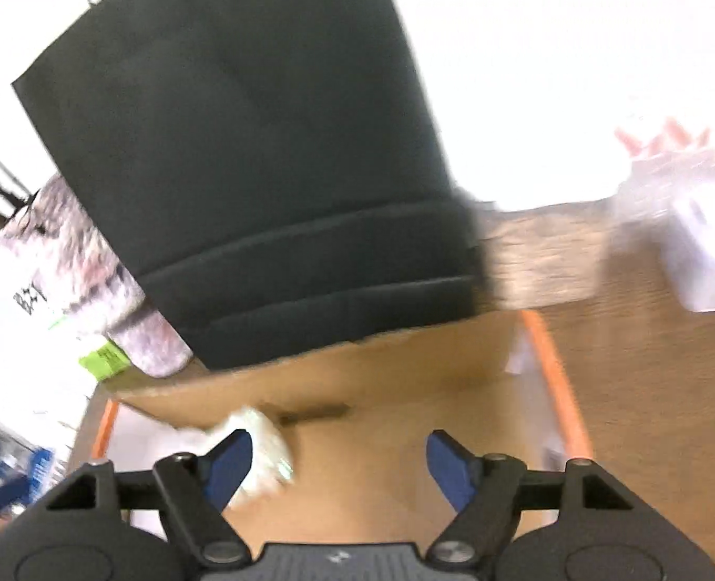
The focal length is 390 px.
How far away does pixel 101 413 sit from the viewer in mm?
379

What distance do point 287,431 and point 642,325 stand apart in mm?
290

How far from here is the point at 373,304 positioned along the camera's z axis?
0.281 meters

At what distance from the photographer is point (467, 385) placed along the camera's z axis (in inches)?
10.07

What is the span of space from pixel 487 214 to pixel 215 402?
0.733ft

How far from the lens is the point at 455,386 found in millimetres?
257

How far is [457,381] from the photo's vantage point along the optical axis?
0.252m

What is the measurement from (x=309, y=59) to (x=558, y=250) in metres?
0.193

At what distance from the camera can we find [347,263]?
0.846 feet

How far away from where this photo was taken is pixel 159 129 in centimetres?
19.3

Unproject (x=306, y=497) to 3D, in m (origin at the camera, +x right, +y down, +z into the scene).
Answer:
(-0.034, 0.140, 0.238)

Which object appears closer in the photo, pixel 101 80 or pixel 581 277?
pixel 101 80

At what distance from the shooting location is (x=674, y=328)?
23.1 cm

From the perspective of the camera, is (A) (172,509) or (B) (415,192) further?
(B) (415,192)

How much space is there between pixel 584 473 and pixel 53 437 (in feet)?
4.879

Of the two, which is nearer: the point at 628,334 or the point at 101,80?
the point at 101,80

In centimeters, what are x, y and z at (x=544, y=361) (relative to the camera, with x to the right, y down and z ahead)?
(10.4, 3.6, 19.6)

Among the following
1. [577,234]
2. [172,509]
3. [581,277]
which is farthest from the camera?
[581,277]

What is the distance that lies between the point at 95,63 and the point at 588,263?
0.343 metres

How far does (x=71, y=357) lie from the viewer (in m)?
0.386

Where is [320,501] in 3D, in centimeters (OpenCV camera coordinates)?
(-2.4, 14.0, 23.3)

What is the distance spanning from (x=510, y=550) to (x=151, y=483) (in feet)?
0.263

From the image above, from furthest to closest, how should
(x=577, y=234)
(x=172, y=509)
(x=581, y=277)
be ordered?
1. (x=581, y=277)
2. (x=577, y=234)
3. (x=172, y=509)
